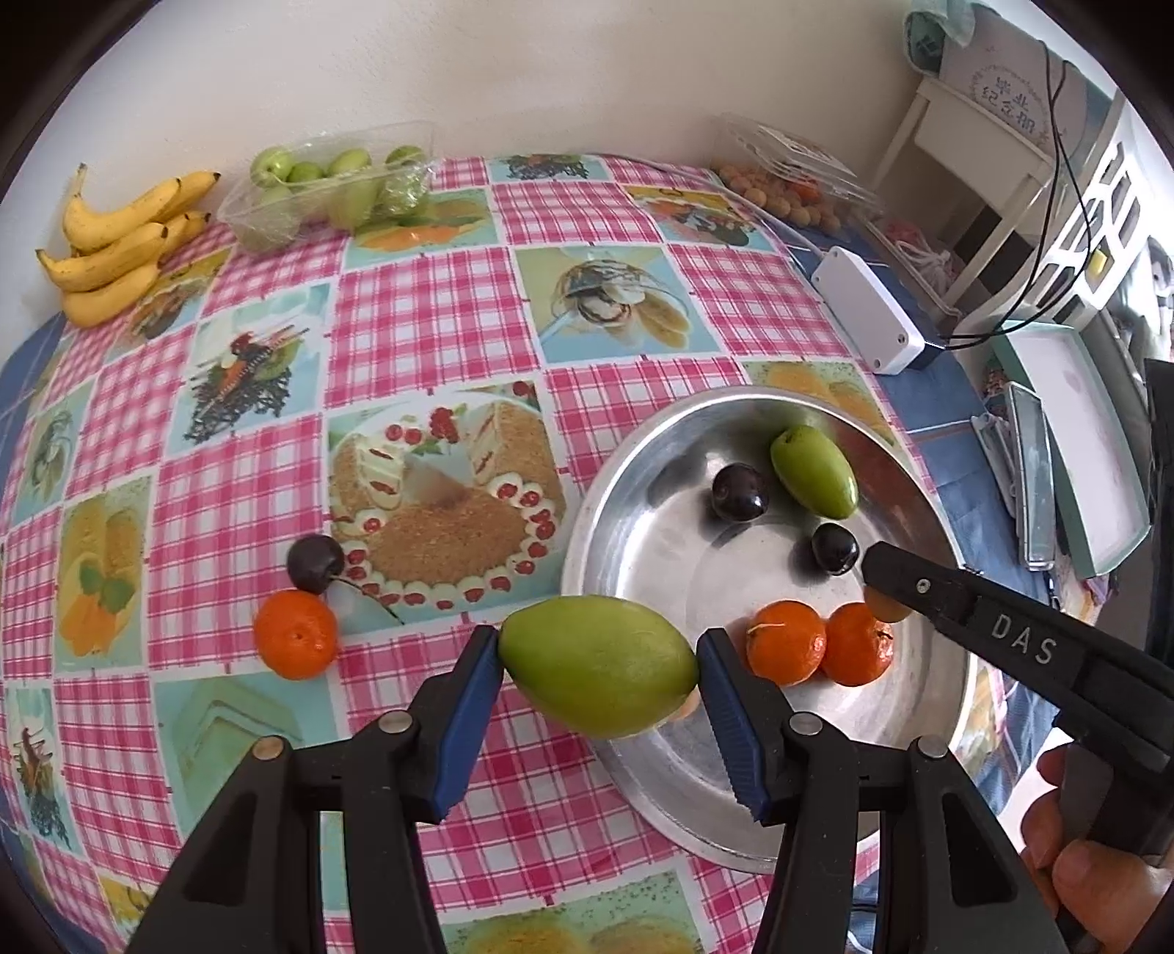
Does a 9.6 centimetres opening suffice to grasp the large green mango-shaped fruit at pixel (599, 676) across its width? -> Yes
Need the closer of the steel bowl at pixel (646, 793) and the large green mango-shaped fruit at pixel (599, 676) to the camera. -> The large green mango-shaped fruit, I think.
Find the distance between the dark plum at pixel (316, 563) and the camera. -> It's 15.9 centimetres away.
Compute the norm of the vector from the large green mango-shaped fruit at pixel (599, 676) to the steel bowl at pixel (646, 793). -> About 7.1 centimetres apart.
